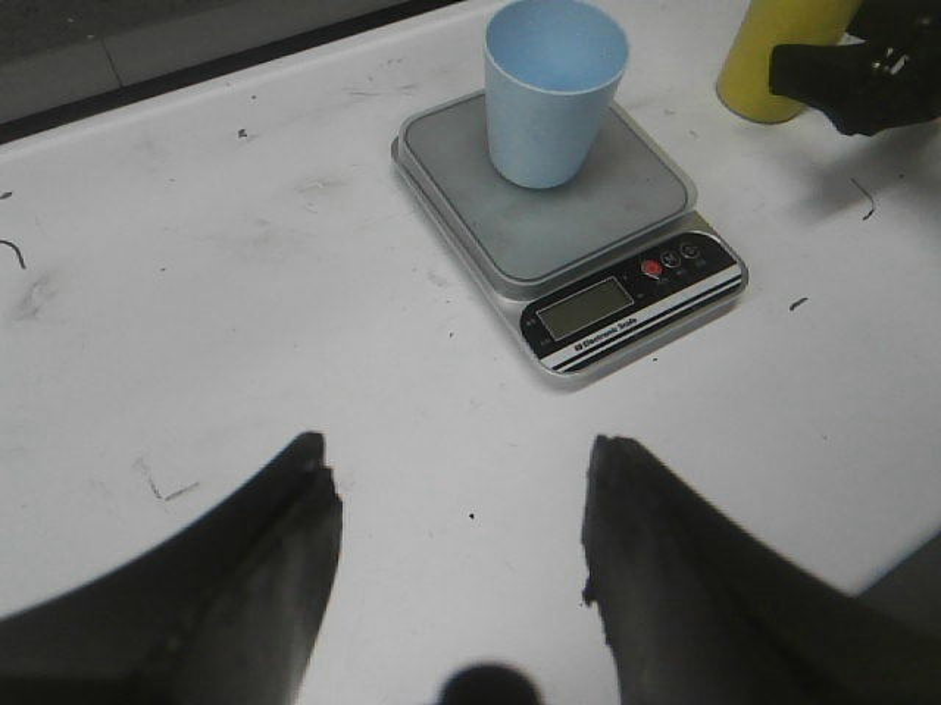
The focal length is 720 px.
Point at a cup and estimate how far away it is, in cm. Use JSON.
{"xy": [556, 52], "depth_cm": 40.9}
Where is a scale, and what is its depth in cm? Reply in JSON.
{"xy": [599, 265], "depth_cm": 41.7}
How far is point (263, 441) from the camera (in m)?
0.374
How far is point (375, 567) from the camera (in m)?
0.343
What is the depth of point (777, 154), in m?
0.509
